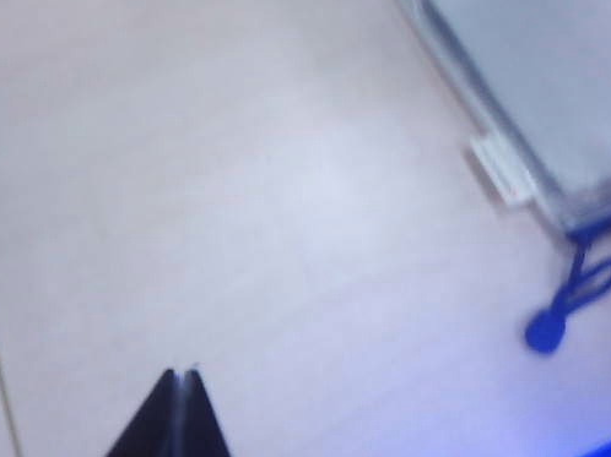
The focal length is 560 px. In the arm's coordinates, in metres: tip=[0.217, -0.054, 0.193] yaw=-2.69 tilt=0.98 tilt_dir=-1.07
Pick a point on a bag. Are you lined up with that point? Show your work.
Bag: at (519, 31)
Going straight down, the gripper lands at: (239, 427)
Offset right in the picture: about 0.161 m
Offset up in the picture: about 0.215 m
Picture right, in the arm's axes = (cos(yaw), sin(yaw)) = (cos(-2.69), sin(-2.69)) = (-0.900, -0.436)
Picture up, in the arm's axes = (-sin(yaw), cos(yaw)) = (0.436, -0.900)
Move = offset right * picture right + offset up * picture up = 0.161 * (-0.900, -0.436) + 0.215 * (0.436, -0.900) = (-0.051, -0.264) m
New position = tip + move = (0.217, -0.054) + (-0.051, -0.264) = (0.166, -0.318) m
Length of the move = sqrt((-0.051)^2 + (-0.264)^2) = 0.269 m
Lined up (within 0.02 m)? 0.269 >= 0.02, so no
